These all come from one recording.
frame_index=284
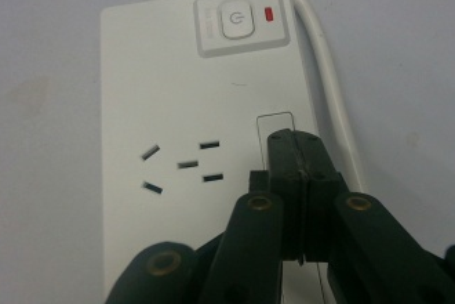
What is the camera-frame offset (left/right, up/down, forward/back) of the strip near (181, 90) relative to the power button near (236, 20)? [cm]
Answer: 2.2 left / 3.0 down / 0.4 back
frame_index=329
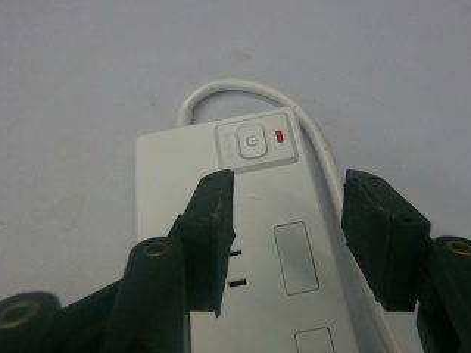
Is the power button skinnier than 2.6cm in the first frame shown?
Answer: yep
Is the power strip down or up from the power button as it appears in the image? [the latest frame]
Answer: down
